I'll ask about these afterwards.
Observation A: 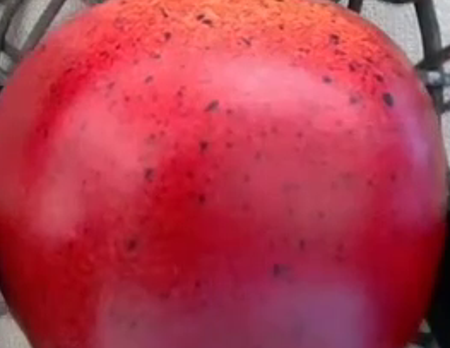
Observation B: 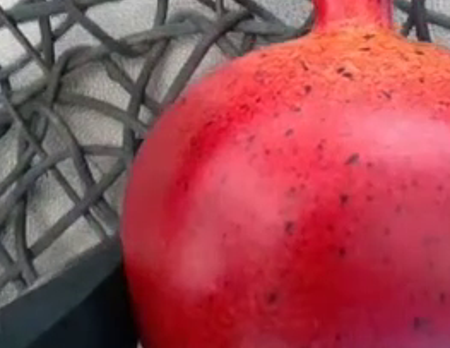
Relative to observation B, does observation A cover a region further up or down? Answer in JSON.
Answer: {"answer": "down"}
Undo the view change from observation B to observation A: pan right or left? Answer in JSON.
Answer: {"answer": "left"}
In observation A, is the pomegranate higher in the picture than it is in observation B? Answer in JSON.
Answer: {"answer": "yes"}
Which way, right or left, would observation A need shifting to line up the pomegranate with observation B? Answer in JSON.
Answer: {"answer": "right"}
